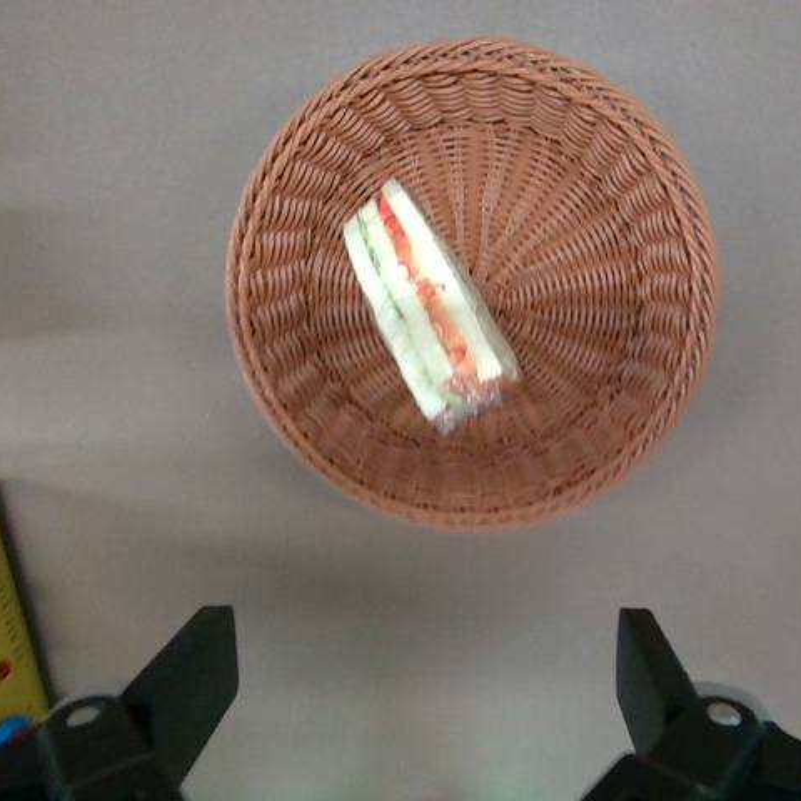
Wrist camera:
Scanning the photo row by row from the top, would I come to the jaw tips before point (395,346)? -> no
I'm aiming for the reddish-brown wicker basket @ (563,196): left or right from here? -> right
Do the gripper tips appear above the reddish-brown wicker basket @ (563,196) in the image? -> no
